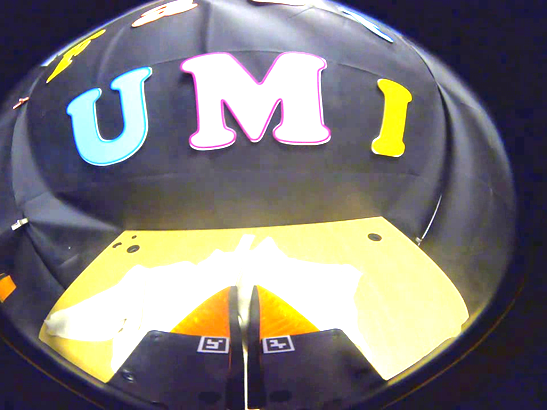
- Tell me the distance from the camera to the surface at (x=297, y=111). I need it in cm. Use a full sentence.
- The camera sees the surface at (x=297, y=111) at a depth of 41.4 centimetres.
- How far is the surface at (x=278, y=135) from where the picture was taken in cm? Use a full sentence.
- Relative to the camera, the surface at (x=278, y=135) sits at a depth of 45.3 centimetres.
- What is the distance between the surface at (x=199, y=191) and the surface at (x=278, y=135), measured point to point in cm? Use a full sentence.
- The distance from the surface at (x=199, y=191) to the surface at (x=278, y=135) is 30.4 centimetres.
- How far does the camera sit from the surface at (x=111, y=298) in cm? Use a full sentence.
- The image puts the surface at (x=111, y=298) at a depth of 27.3 centimetres.
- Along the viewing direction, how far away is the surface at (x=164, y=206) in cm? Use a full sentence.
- In camera coordinates, the surface at (x=164, y=206) has a depth of 54.2 centimetres.
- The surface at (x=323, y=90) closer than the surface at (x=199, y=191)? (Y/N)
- Y
